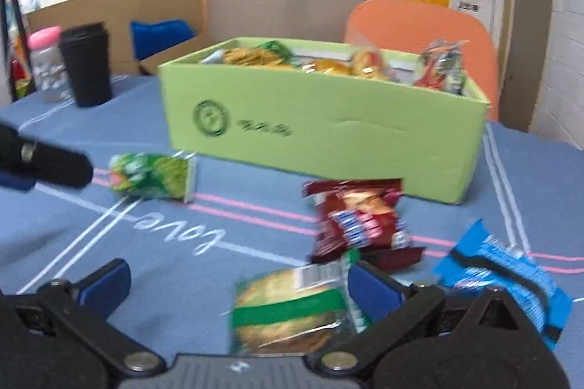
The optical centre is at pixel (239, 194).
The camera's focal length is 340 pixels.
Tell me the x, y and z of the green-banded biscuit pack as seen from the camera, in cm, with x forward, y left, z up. (13.9, -1.9, -5.8)
